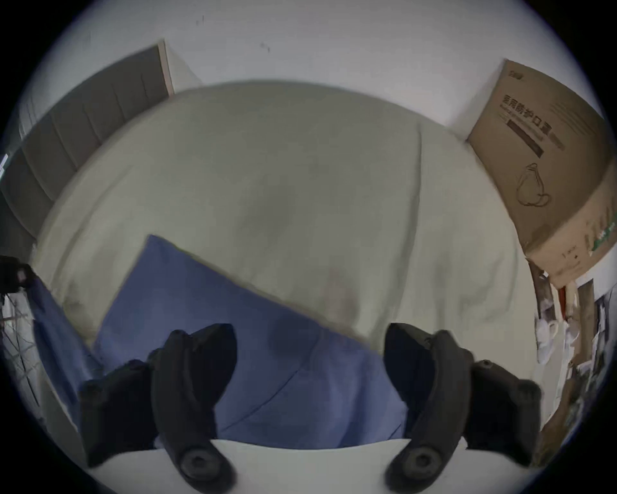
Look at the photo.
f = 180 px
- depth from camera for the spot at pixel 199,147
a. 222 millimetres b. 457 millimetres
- a.
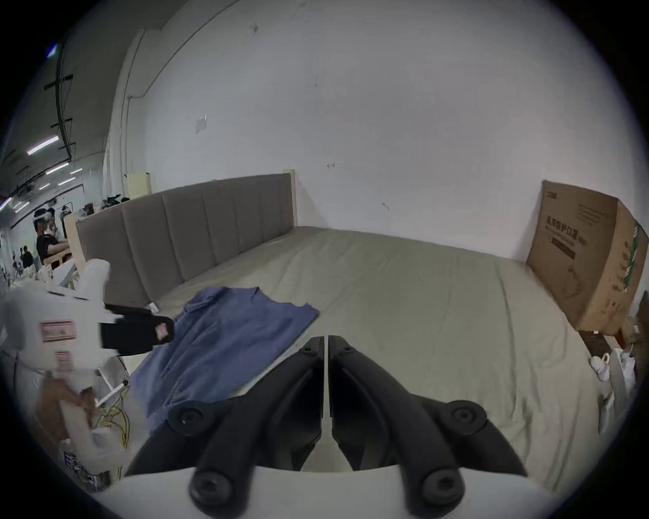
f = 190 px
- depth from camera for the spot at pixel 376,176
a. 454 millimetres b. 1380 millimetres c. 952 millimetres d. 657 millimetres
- c.
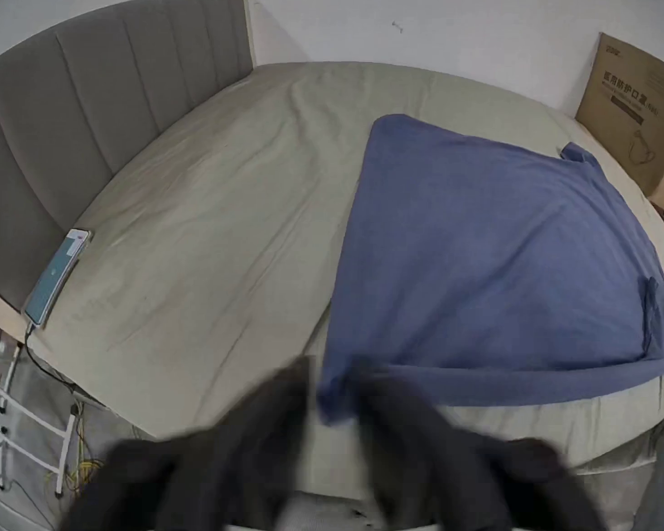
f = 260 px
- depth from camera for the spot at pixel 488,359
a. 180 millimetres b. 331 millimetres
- a.
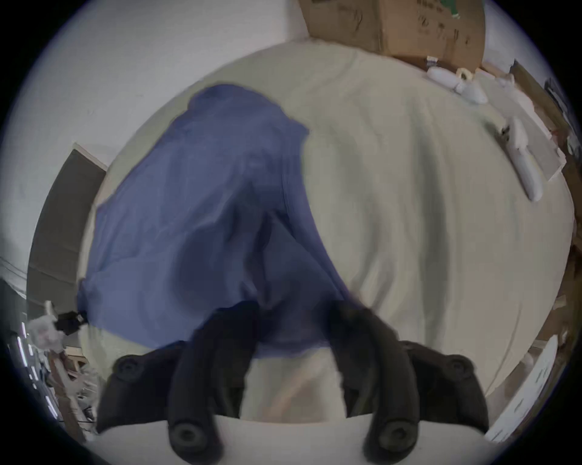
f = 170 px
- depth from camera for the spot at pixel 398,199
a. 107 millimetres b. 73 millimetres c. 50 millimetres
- a.
